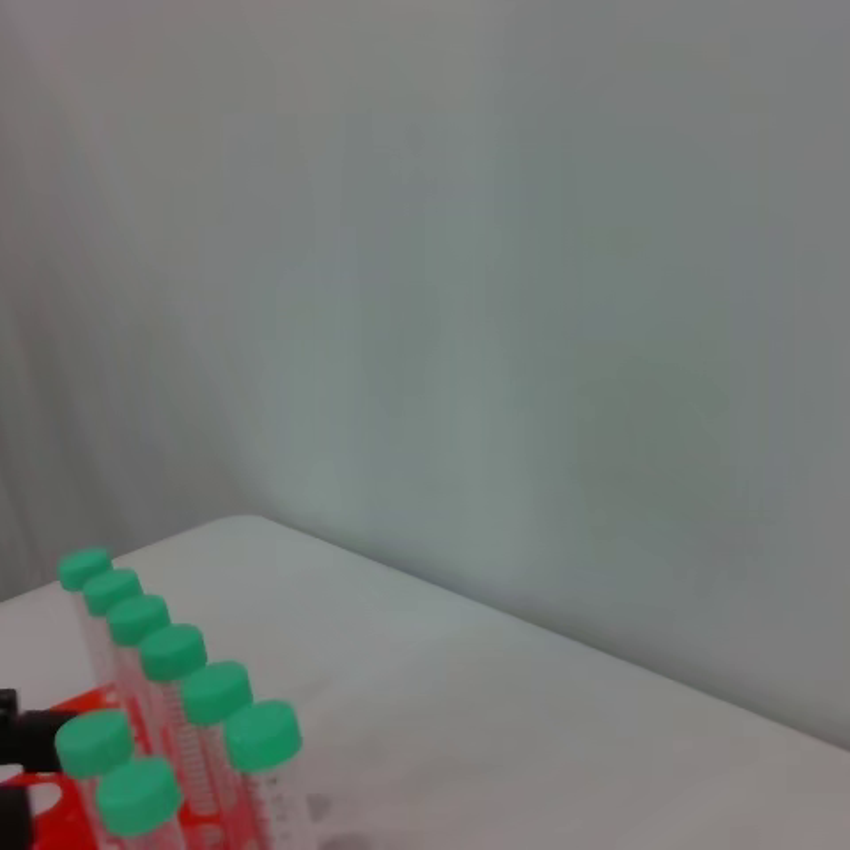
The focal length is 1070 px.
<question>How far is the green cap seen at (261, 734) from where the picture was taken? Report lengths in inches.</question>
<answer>It's about 11.5 inches away.</answer>
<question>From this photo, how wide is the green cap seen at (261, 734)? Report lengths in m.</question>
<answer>I'd put it at 0.019 metres.</answer>
